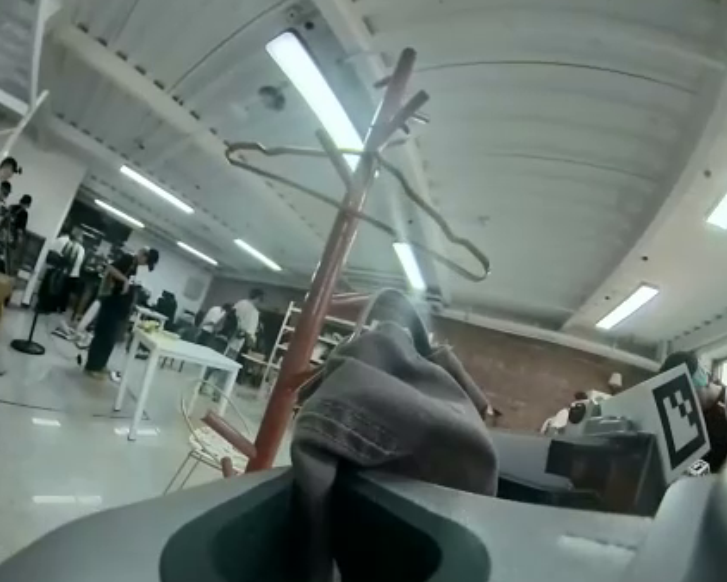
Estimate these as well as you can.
Q: What is the Euclidean distance between pixel (169, 250) and pixel (362, 264), in m? Number only.
A: 3.99
Q: Find the depth of pixel (422, 281). In m, please. Number only.
A: 3.69
Q: What's farther from the viewpoint: pixel (164, 369) or pixel (362, 264)?
A: pixel (362, 264)
Q: Please estimate how far pixel (164, 369) lies from pixel (372, 257). In m, please. Number only.
A: 3.89
Q: farther from camera: pixel (169, 250) than pixel (438, 162)?
A: Yes.
Q: If I'm looking through this camera, how far away is pixel (497, 391), in m? Number only.
A: 4.02
